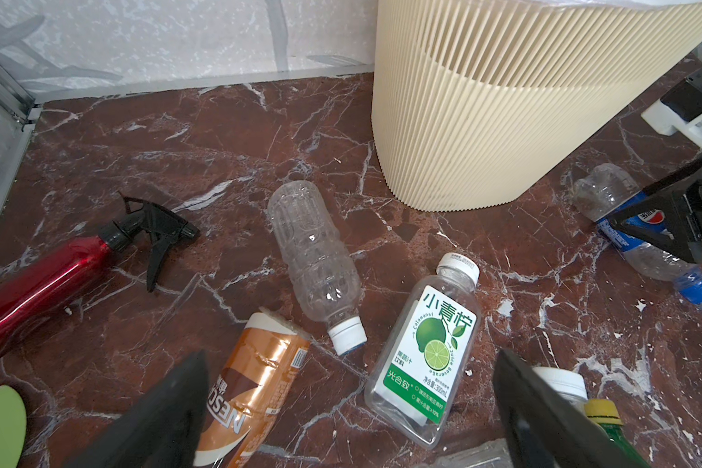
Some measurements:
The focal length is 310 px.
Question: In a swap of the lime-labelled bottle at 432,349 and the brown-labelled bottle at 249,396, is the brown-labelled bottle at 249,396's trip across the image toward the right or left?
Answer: right

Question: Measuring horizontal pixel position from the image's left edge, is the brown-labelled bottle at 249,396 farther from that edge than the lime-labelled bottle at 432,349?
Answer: no

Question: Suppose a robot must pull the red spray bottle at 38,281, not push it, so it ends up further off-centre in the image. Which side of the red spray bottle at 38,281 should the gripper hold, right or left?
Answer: left

